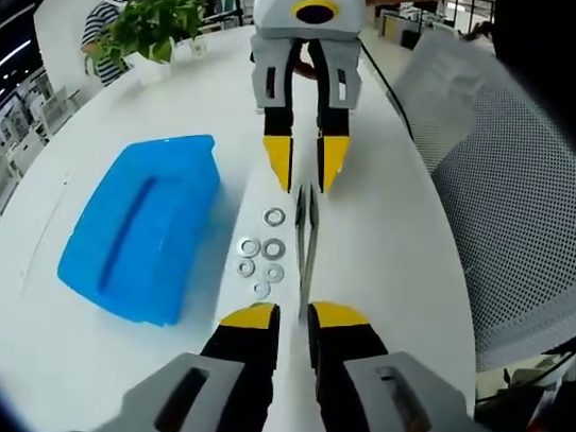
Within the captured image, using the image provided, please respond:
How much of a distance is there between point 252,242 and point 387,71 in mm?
3230

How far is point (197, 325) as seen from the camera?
0.144 meters

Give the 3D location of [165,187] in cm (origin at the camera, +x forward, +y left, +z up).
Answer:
(22.7, 13.9, 3.1)

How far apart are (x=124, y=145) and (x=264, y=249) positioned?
330mm

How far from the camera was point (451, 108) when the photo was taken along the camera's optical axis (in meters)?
0.235

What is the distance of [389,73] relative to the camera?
2.311 m

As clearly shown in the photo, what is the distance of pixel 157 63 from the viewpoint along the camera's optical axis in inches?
17.91

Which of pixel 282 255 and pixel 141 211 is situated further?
pixel 141 211

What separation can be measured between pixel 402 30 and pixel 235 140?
5437 millimetres

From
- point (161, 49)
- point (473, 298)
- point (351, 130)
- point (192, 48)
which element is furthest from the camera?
point (192, 48)

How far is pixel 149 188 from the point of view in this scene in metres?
0.228

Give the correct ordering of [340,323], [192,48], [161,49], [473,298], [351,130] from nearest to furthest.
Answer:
[340,323] < [473,298] < [351,130] < [161,49] < [192,48]

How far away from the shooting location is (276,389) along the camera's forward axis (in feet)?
0.379

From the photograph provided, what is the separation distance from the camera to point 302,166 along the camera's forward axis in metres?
0.232

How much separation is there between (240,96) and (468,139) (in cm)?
37.1

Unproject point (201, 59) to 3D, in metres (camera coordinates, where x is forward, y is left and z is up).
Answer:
(0.602, 0.308, 0.538)

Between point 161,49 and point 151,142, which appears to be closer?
point 151,142

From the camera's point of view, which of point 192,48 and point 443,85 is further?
point 192,48

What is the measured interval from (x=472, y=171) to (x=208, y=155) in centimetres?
28.5

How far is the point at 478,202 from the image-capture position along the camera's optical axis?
0.176 m

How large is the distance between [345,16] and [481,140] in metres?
0.215

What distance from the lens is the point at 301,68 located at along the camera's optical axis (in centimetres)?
17.9

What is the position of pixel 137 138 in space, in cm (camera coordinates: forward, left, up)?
(31.1, 26.4, 13.0)
